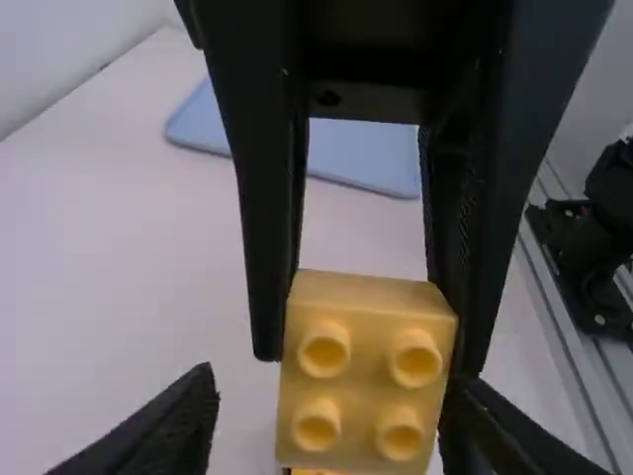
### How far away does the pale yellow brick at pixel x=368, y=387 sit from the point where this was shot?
Approximately 2.8 inches.

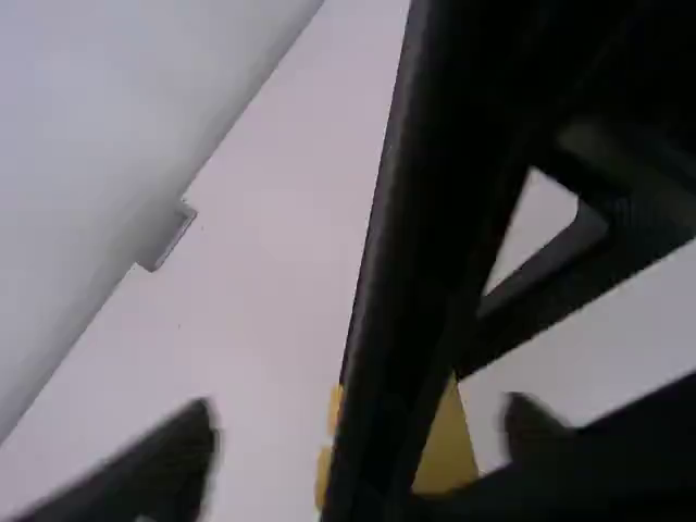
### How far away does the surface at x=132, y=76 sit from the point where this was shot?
Approximately 13.2 inches.

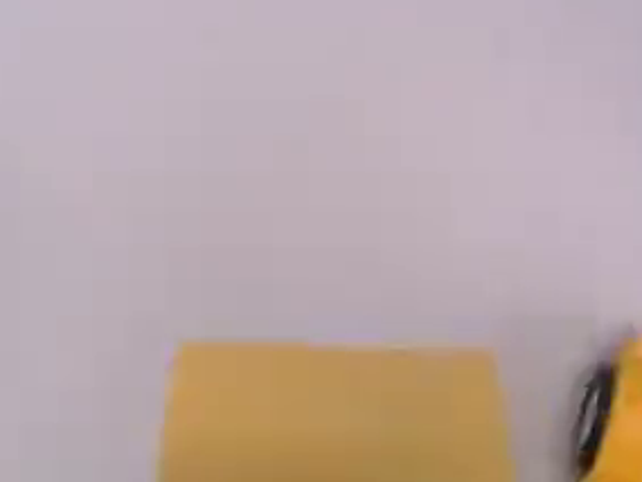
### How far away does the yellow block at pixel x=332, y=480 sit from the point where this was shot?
Approximately 3.1 inches.

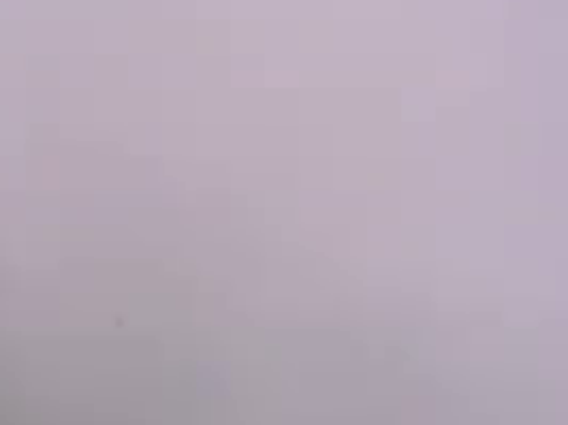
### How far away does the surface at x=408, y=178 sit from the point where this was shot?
Approximately 10.8 inches.

